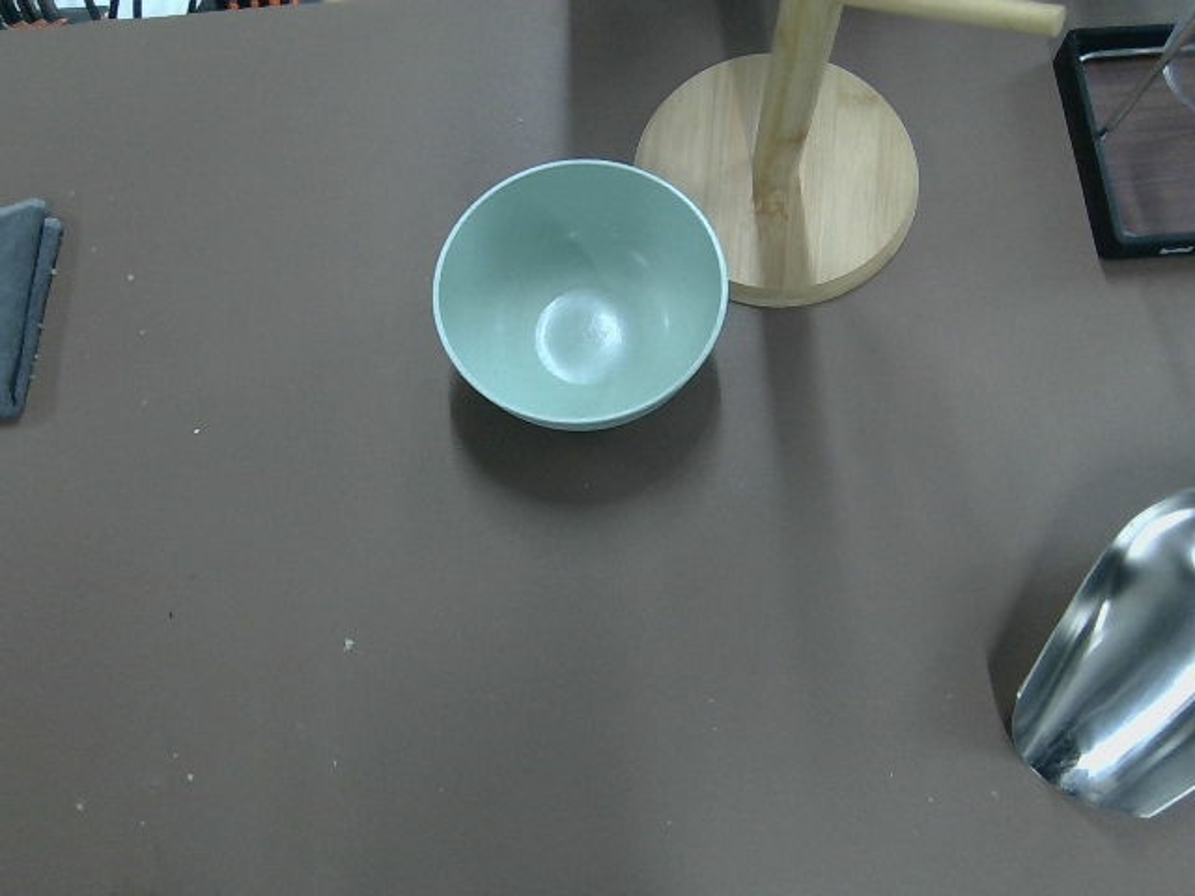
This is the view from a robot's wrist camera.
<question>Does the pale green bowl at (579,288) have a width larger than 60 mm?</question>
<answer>Yes</answer>
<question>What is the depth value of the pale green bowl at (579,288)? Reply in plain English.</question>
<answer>439 mm from the camera.</answer>
